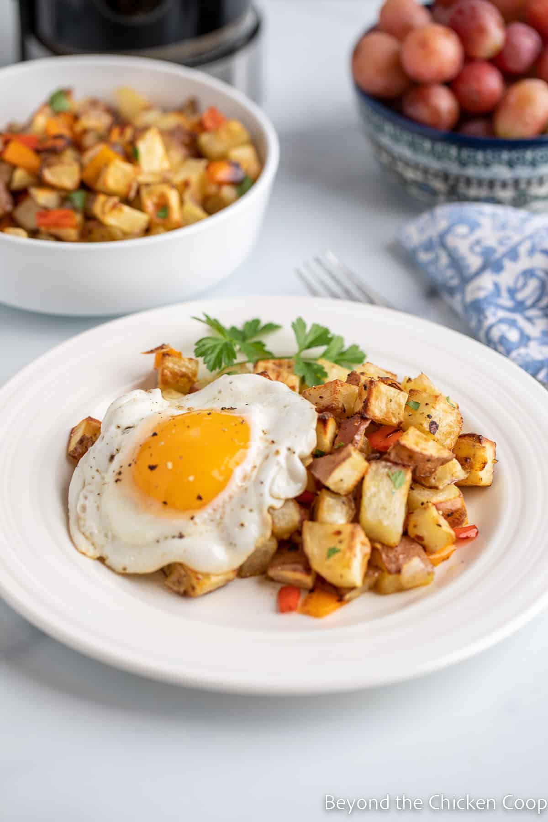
the diced potato cube located at column 384, row 501 distance from viewpoint - 0.466 m
nearest pick (the parsley sprig, point column 329, row 150) - the parsley sprig
the silver fork depth estimate - 0.638 m
the sunny side up egg located at column 190, row 475 camera distance - 0.472 m
